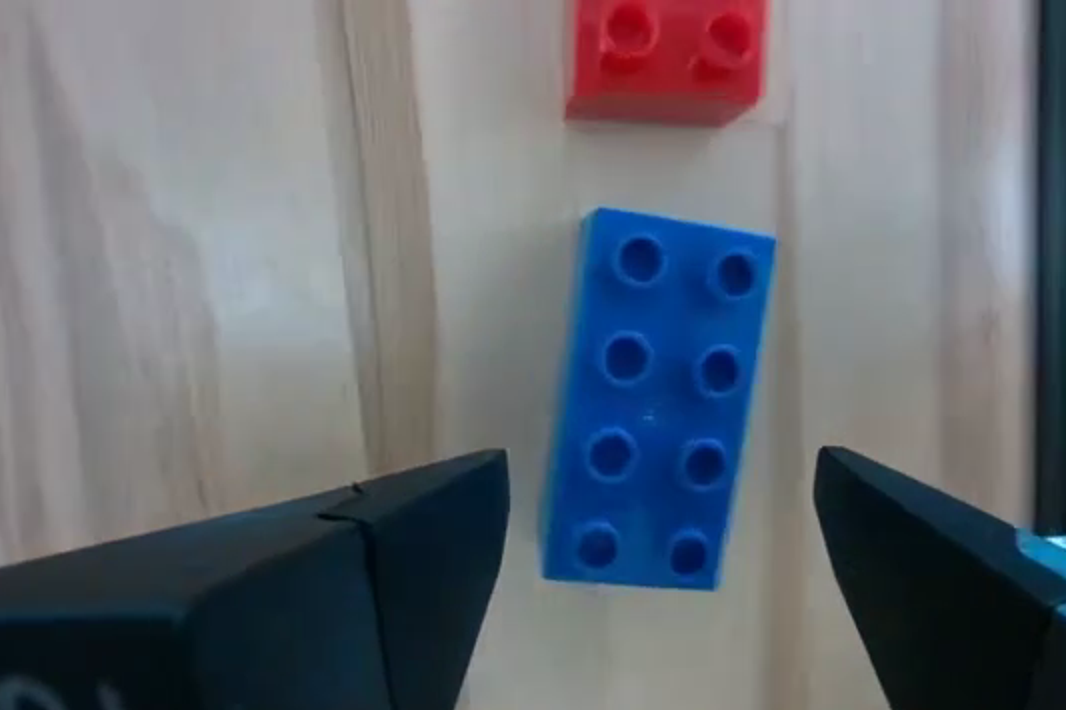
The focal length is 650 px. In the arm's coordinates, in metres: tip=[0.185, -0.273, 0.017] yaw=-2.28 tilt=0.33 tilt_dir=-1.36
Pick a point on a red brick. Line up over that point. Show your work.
Red brick: pixel (671, 57)
Going straight down, the gripper lands at: (664, 479)
Error right in the image: about 0.000 m
Error up in the image: about 0.069 m
Image right, in the arm's axes = (cos(yaw), sin(yaw)) = (cos(-2.28), sin(-2.28)) = (-0.651, -0.759)
Image up, in the arm's axes = (-sin(yaw), cos(yaw)) = (0.759, -0.651)
Move = error right * image right + error up * image up = 0.000 * (-0.651, -0.759) + 0.069 * (0.759, -0.651) = (0.052, -0.045) m
Target = tip + move = (0.185, -0.273) + (0.052, -0.045) = (0.237, -0.318) m
Length of the move = sqrt(0.052^2 + (-0.045)^2) = 0.069 m
Lined up to begin with (within 0.02 m)? 0.069 >= 0.02, so no
